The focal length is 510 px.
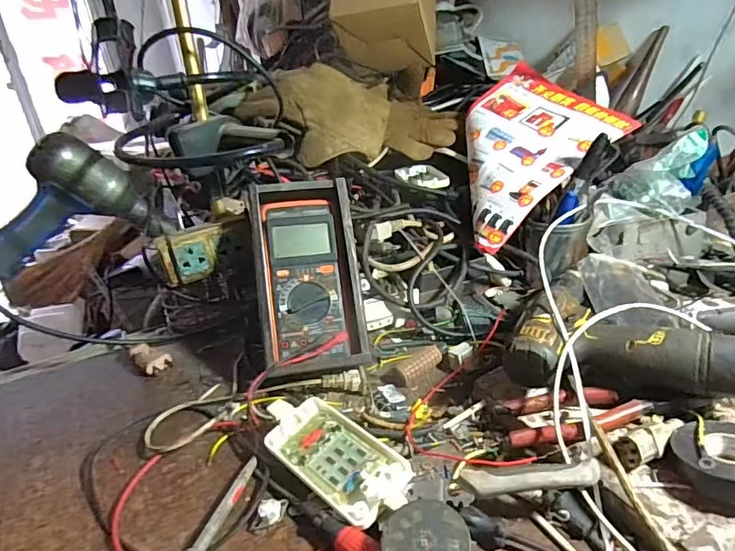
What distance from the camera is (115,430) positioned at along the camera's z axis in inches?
19.94

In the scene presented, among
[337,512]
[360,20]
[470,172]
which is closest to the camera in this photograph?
[337,512]

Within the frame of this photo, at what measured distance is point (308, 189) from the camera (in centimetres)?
56.6

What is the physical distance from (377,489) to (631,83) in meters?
0.773

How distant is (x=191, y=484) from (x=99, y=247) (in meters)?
1.601

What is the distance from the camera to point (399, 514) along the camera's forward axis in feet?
1.146

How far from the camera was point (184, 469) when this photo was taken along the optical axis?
45.7cm

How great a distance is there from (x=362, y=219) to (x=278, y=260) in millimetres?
151

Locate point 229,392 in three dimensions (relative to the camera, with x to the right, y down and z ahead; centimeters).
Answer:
(-14.1, 12.1, 54.2)

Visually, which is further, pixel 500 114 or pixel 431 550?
pixel 500 114

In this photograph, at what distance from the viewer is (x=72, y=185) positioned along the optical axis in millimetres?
525

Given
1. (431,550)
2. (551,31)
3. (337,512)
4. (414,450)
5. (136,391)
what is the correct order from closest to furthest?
1. (431,550)
2. (337,512)
3. (414,450)
4. (136,391)
5. (551,31)

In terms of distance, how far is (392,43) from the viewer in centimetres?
80.1

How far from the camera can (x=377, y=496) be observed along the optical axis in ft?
1.240

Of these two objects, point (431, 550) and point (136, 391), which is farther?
point (136, 391)

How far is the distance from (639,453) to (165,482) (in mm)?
380

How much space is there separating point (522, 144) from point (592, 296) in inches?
9.33

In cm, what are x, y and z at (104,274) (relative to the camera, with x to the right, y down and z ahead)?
(-90.0, -0.5, 182.6)

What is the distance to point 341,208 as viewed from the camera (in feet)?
1.834

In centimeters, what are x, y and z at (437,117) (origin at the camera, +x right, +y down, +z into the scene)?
(11.1, -24.7, 78.8)

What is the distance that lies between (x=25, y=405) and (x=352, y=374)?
0.321m

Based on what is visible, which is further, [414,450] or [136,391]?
[136,391]

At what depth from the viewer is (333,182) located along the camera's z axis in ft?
1.845
